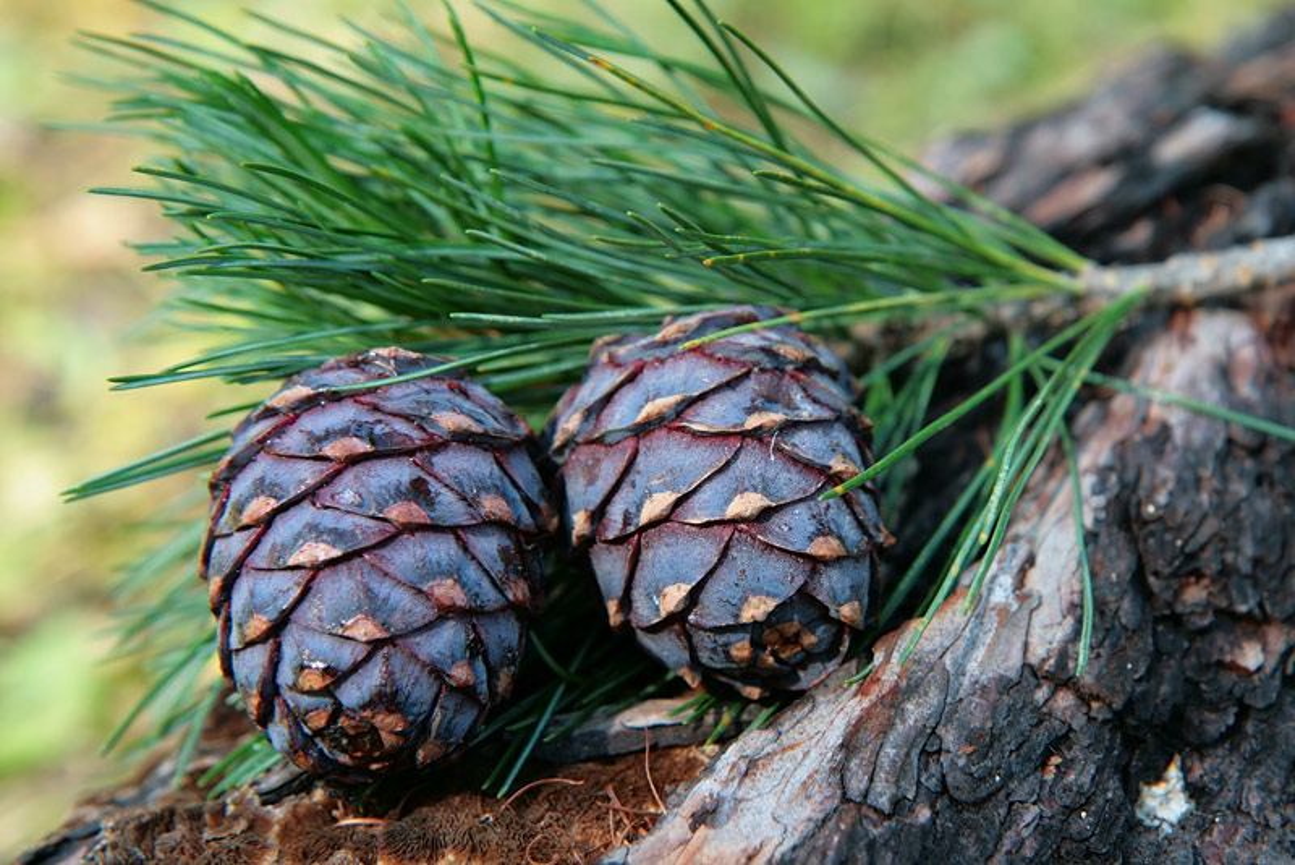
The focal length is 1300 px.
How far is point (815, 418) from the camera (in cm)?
22.9
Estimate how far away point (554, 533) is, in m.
0.244
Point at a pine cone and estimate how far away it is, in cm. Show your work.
Pixel: (376, 562)
Opposite edges: (350, 776), (399, 352)
Apparent span = √((399 − 350)² + (776 − 352)²) = 427 px
Actual span ≈ 7.2 cm
Depth = focal length × actual span / apparent span = 1300 × 7.2 / 427 = 21.9 cm
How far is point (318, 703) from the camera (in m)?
0.214
